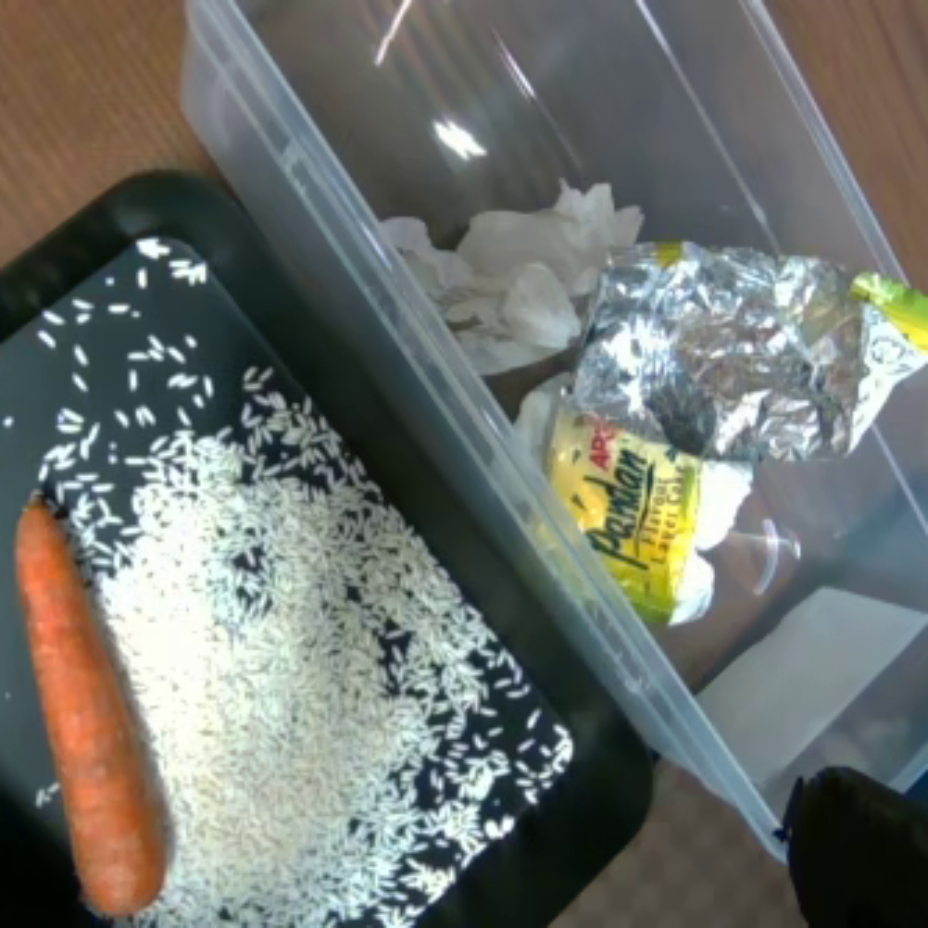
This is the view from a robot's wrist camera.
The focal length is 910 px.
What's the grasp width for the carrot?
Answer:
0.9 in wide.
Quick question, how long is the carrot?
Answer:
Around 4.9 in long.
